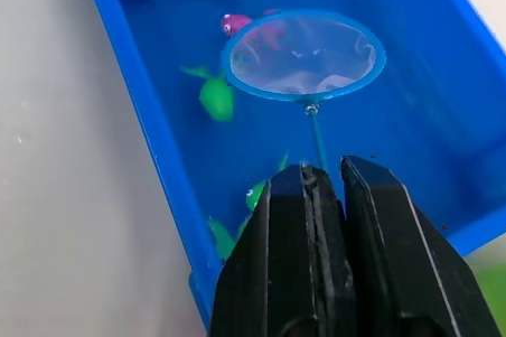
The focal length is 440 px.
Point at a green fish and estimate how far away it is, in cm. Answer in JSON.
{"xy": [215, 94], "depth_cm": 23.3}
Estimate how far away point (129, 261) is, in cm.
21.2
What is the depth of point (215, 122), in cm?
24.1
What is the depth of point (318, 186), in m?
0.076
